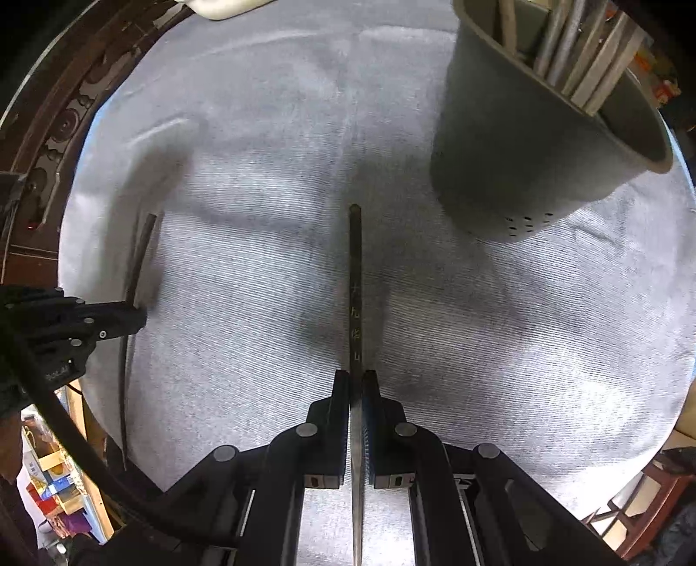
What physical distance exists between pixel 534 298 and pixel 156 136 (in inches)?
28.55

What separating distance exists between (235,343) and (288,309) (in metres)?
0.089

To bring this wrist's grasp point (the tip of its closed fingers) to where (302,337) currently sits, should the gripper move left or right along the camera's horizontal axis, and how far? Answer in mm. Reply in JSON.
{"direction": "left", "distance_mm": 60}

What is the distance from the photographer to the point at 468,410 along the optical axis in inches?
11.21

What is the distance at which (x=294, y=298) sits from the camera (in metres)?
0.312

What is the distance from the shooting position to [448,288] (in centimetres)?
28.8

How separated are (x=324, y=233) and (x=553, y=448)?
43.8 centimetres

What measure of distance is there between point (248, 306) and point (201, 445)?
24.6 centimetres

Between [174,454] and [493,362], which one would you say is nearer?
[493,362]

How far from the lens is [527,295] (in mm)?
273

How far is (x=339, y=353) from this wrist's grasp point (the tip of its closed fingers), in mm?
178

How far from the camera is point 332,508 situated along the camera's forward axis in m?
0.309

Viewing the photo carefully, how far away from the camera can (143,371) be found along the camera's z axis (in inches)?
13.81

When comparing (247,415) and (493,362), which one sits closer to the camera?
(493,362)

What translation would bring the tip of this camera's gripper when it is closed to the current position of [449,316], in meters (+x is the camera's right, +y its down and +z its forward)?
(0.108, -0.026, 0.158)

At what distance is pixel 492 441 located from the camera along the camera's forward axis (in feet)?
0.920

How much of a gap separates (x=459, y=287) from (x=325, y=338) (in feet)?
0.539

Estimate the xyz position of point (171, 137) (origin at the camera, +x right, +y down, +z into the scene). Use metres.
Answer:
(-0.352, -0.330, 0.351)

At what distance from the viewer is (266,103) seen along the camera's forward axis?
325 mm

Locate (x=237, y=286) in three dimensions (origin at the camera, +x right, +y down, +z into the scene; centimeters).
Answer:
(-14.8, -2.7, 32.3)

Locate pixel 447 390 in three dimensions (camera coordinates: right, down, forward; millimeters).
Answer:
(112, 98, 289)

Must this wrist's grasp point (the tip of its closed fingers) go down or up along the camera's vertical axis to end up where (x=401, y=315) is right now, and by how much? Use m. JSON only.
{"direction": "up", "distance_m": 0.027}

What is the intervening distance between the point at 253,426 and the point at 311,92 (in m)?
0.501

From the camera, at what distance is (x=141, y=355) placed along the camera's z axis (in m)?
0.351
